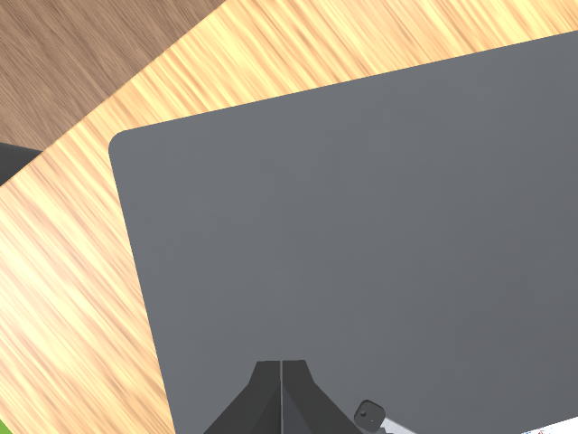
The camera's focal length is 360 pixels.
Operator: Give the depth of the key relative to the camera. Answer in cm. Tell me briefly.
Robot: Approximately 24.7 centimetres.
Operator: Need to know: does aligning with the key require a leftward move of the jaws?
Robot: No.
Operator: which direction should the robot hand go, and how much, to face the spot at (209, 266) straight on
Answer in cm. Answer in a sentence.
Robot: The offset is 4.9 centimetres left and 3.6 centimetres up.
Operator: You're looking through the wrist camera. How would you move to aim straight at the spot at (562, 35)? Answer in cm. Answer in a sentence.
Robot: Shift it 18.6 centimetres right and 18.9 centimetres up.
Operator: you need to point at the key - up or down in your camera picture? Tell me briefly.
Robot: Needs to go down.
